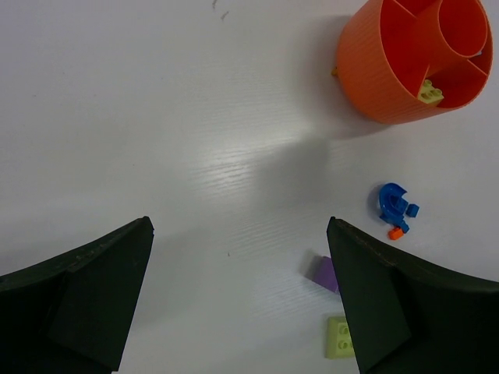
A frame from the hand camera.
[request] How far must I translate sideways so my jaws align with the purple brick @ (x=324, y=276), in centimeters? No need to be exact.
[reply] right: 9 cm
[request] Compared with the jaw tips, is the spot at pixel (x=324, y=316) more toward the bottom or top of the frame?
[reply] bottom
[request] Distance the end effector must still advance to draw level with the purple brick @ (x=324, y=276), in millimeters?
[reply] 56 mm
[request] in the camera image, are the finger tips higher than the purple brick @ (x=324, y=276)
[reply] yes
